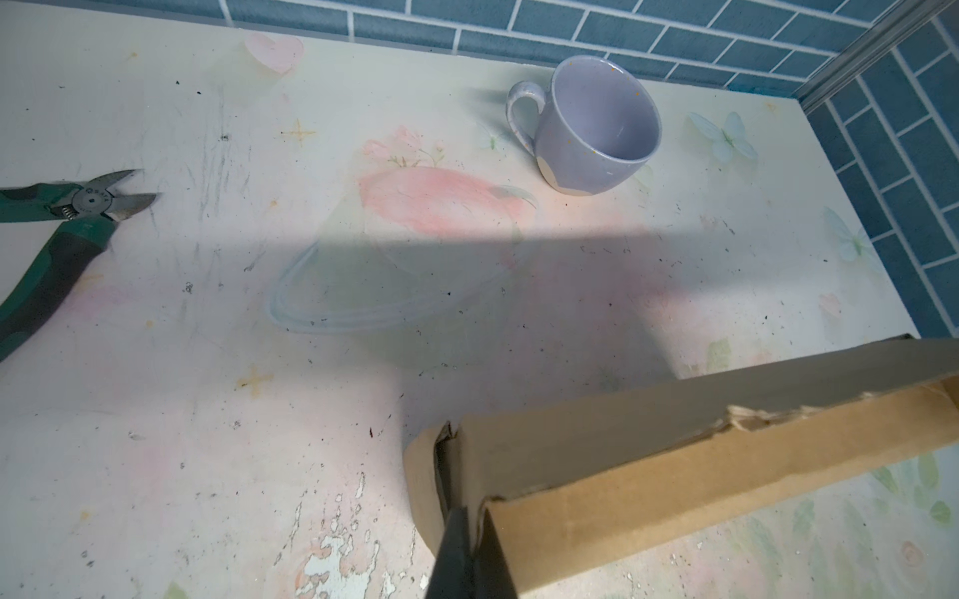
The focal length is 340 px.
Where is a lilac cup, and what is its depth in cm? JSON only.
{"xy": [596, 130], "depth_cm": 36.8}
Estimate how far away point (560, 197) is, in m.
0.370
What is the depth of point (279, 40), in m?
0.339
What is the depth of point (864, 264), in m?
0.483
